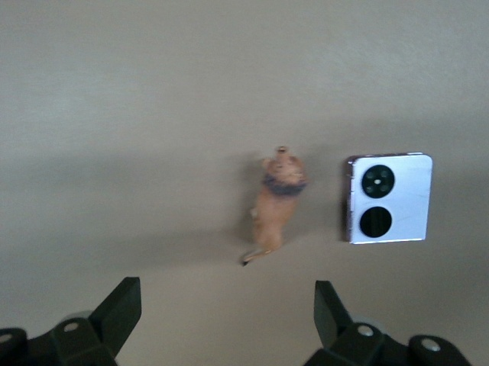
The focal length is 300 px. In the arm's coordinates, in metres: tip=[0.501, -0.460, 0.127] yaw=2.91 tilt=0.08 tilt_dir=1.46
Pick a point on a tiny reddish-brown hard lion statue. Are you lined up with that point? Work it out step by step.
Tiny reddish-brown hard lion statue: pixel (284, 181)
Going straight down, the gripper lands at: (235, 225)
Offset right in the image ~ 0.039 m
Offset up in the image ~ 0.056 m
Image right, in the arm's axes = (cos(yaw), sin(yaw)) = (cos(2.91), sin(2.91)) = (-0.973, 0.230)
Image up, in the arm's axes = (-sin(yaw), cos(yaw)) = (-0.230, -0.973)
Move = offset right * image right + offset up * image up = 0.039 * (-0.973, 0.230) + 0.056 * (-0.230, -0.973) = (-0.051, -0.046) m
Target = tip + move = (0.501, -0.460) + (-0.051, -0.046) = (0.450, -0.506) m
Length of the move = sqrt((-0.051)**2 + (-0.046)**2) = 0.069 m
Lined up (within 0.02 m)? 0.069 >= 0.02, so no
